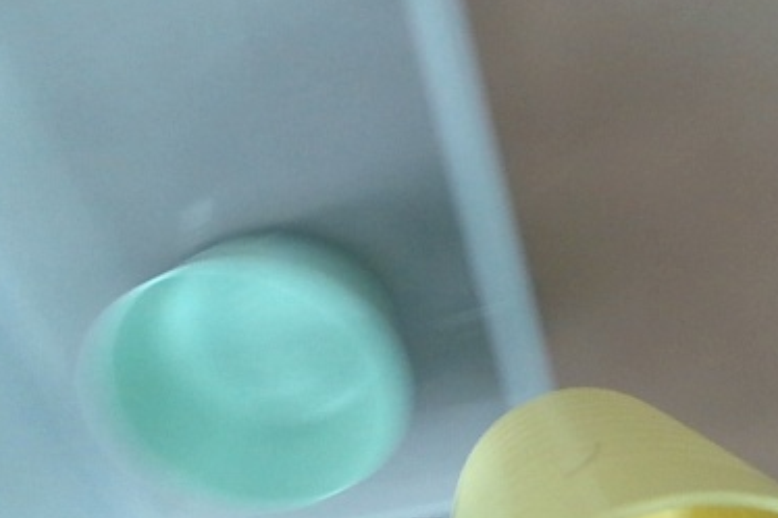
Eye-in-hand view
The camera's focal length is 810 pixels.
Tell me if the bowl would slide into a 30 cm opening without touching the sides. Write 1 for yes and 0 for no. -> 1
